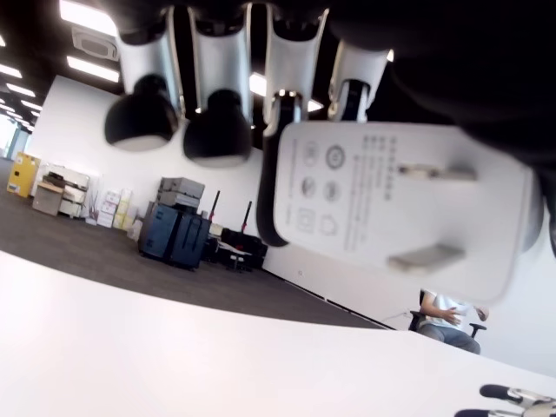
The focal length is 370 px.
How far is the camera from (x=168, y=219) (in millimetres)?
4652

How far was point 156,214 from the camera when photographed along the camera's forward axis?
4568 millimetres

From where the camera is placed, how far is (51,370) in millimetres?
196

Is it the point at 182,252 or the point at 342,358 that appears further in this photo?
the point at 182,252

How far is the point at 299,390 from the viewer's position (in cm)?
33.0

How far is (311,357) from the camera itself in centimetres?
45.9

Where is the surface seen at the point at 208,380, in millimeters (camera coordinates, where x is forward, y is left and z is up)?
(293, 59, -154)

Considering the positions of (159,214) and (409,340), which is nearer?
(409,340)

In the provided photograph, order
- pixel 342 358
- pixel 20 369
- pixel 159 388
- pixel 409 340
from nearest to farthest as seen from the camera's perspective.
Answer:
1. pixel 20 369
2. pixel 159 388
3. pixel 342 358
4. pixel 409 340

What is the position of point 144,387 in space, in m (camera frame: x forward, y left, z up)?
(0.238, 0.100, -0.137)

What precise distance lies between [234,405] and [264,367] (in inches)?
4.56

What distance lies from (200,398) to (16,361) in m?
0.15

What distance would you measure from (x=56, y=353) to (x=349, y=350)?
452mm

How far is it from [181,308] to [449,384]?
42.3 centimetres

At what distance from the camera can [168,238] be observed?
4.66 meters

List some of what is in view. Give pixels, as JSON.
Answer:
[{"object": "charger", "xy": [395, 204]}]

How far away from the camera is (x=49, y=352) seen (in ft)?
0.72

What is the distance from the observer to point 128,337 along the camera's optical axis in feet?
1.07
